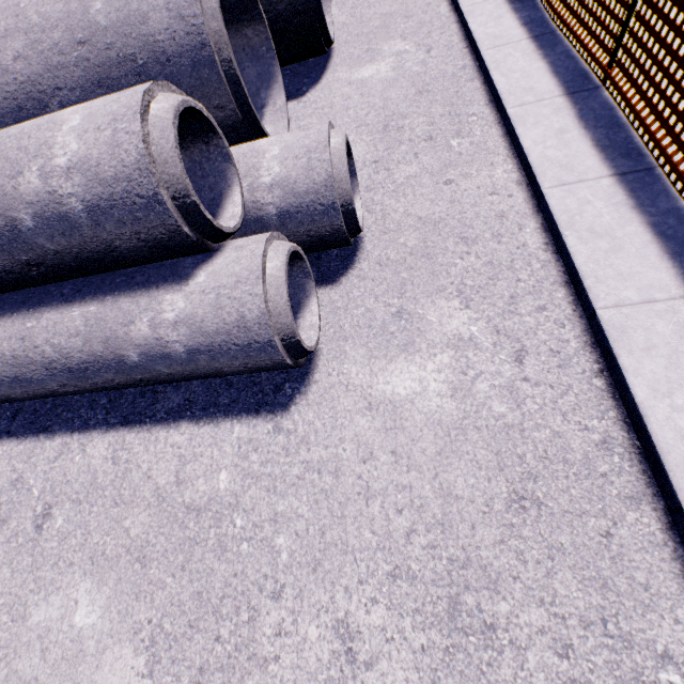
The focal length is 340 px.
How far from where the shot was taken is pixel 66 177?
1.98 metres

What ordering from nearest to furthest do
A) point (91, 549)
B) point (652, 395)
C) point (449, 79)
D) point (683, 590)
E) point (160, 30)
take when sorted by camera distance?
point (683, 590) → point (652, 395) → point (91, 549) → point (160, 30) → point (449, 79)

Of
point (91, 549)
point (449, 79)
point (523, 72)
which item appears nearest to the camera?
point (91, 549)

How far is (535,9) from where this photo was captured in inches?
170

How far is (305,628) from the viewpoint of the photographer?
207 centimetres

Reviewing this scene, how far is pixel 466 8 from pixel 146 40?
4.34m

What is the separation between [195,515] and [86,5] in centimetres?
437

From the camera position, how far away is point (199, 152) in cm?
262

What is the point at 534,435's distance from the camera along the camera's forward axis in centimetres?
226

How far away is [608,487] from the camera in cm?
204

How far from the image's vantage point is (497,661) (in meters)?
1.81

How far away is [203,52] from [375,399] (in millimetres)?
3312

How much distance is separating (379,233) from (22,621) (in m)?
4.21

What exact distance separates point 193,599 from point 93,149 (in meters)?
2.85

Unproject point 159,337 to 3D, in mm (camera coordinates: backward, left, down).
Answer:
(-2375, 1265, -33)

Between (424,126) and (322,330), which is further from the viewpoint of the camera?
(424,126)

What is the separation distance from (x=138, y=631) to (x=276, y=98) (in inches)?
226

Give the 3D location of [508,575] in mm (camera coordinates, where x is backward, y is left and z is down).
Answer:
(-1960, -952, 1338)

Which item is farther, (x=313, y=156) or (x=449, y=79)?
(x=449, y=79)

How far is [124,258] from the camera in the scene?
93.0 inches

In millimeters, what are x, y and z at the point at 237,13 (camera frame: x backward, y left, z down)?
(-4098, 1249, -3938)

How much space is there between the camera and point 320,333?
3016 mm
